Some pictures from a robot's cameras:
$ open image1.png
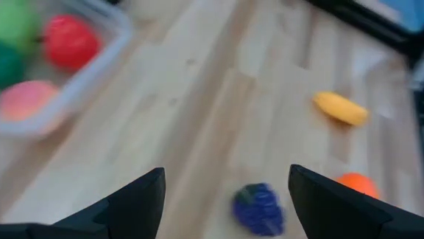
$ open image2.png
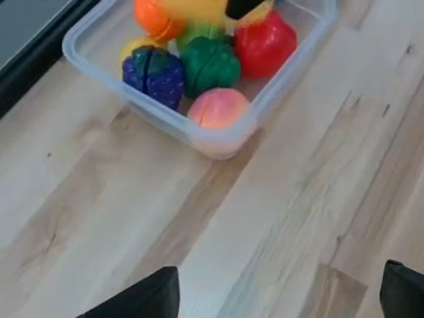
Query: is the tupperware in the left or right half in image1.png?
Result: Left.
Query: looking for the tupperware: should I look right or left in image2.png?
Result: Left.
